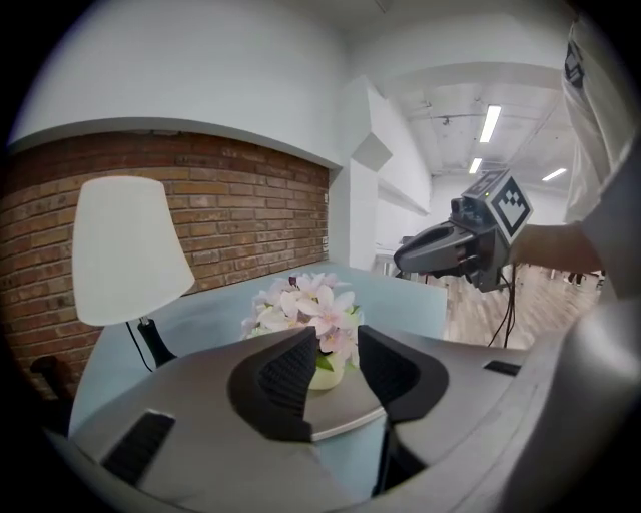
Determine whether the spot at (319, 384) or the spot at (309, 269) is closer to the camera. The spot at (319, 384).
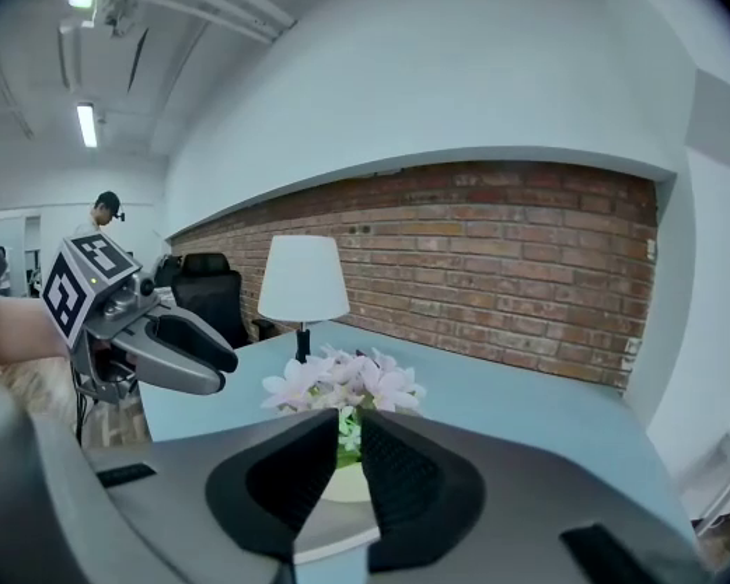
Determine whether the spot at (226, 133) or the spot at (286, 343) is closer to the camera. The spot at (286, 343).
